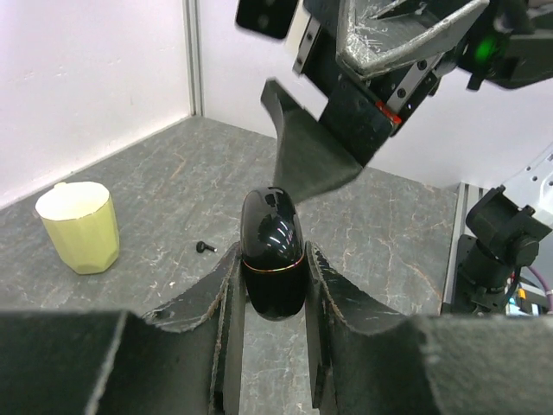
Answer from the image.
**Question:** Determine the physical width of the glossy black rounded charging case. Answer in a sentence.
**Answer:** That'd be about 0.02 metres.

**Question:** What's the biggest dimension of the glossy black rounded charging case? Tell me briefly.
**Answer:** Estimated 0.05 metres.

**Question:** How much distance separates the camera from the glossy black rounded charging case? Tell me briefly.
**Answer:** About 0.11 metres.

